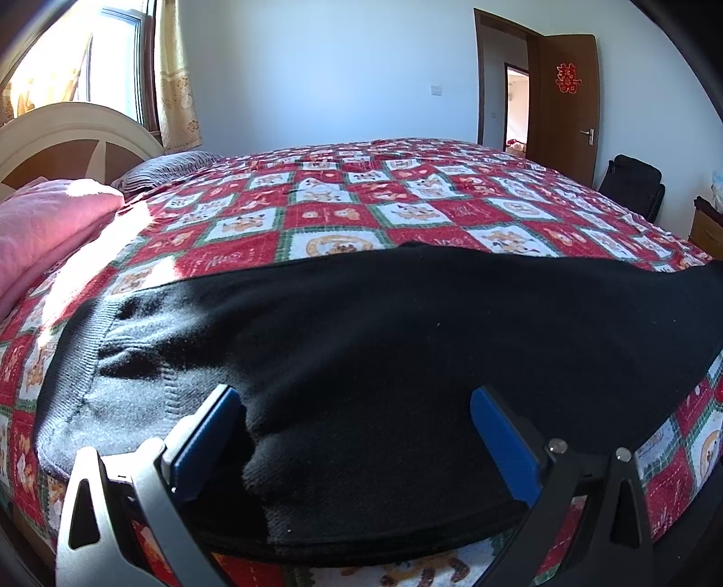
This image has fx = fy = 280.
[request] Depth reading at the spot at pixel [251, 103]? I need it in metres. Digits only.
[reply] 1.686
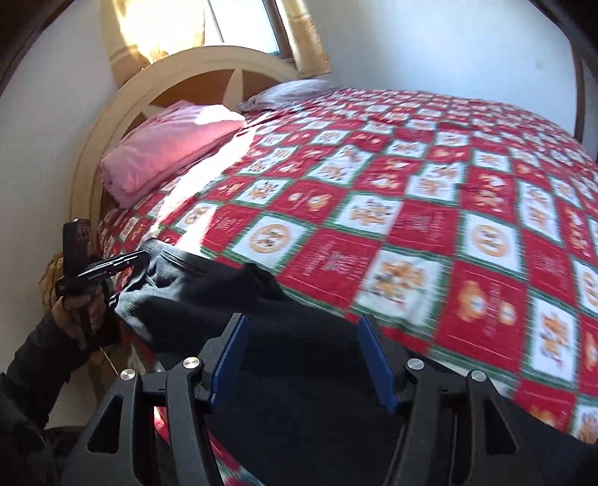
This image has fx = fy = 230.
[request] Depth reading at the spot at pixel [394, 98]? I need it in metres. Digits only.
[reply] 0.797
